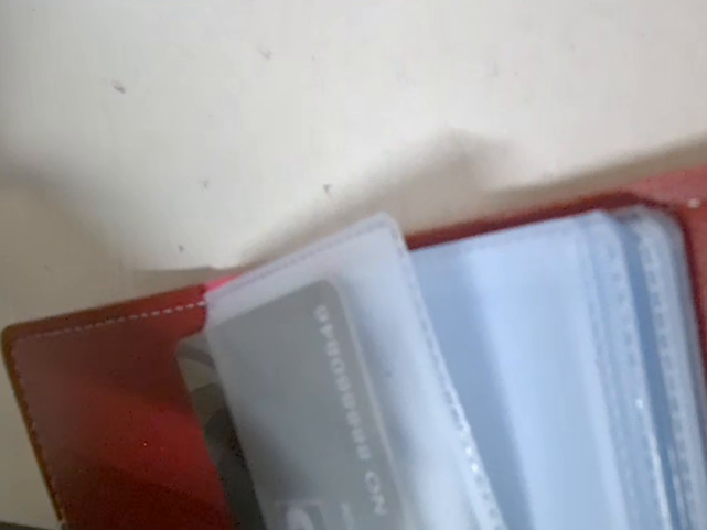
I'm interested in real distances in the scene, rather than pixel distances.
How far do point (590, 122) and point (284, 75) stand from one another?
0.150 feet

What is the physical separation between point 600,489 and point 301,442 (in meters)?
0.049

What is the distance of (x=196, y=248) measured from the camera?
128mm

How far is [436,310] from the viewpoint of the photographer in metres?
0.090

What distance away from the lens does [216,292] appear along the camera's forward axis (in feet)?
0.405

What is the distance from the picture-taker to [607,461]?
78 mm

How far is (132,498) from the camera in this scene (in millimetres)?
155

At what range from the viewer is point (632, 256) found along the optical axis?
2.83 inches

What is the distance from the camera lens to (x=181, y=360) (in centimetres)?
13.2

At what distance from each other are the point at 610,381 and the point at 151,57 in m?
0.086

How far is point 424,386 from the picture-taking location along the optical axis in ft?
0.307

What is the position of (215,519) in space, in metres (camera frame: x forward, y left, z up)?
(0.137, 0.023, -0.042)

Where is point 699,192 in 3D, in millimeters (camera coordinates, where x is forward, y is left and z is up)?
(71, -35, 7)

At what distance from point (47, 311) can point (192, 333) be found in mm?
50

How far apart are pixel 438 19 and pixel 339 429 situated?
0.172 feet

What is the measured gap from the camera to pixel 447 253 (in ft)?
0.288

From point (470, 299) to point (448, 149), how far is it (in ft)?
0.058

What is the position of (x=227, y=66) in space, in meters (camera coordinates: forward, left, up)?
(0.116, 0.016, 0.026)
